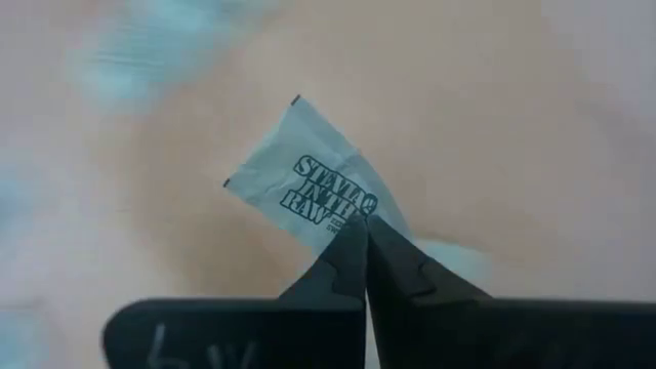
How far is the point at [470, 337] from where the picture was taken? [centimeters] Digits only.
4.0

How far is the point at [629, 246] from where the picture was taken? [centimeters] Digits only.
13.6

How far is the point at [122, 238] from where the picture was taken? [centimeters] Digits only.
16.3

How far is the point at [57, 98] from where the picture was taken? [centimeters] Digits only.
16.7

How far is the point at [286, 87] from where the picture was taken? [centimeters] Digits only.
15.3

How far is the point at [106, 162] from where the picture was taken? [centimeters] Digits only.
16.4

